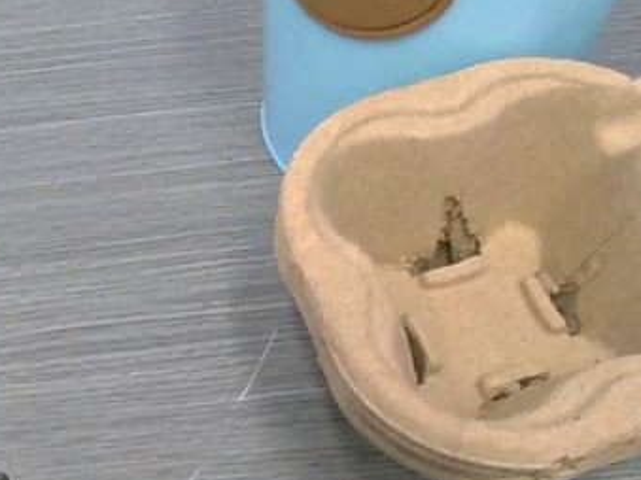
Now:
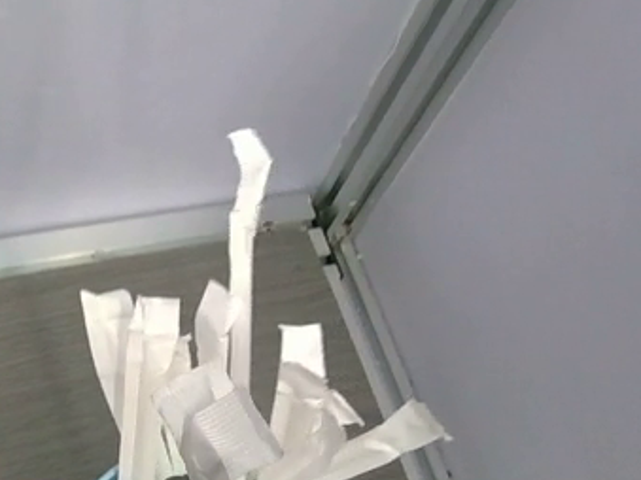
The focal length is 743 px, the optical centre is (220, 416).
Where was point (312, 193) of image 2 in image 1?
out of view
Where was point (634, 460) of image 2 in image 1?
out of view
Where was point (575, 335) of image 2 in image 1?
out of view
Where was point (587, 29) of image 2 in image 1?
out of view
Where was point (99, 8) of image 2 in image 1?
out of view
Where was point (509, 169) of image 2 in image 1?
out of view
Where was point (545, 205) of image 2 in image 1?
out of view
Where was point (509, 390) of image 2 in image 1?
out of view
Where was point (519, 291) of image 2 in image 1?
out of view
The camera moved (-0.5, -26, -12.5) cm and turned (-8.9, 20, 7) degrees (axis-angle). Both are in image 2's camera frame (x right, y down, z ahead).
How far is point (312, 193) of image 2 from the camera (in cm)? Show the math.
Same point in image 1: out of view, so can't triangulate
Estimated depth ≈ 53.3 cm
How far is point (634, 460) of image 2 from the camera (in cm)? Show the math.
Same point in image 1: out of view, so can't triangulate
Estimated depth ≈ 35.4 cm
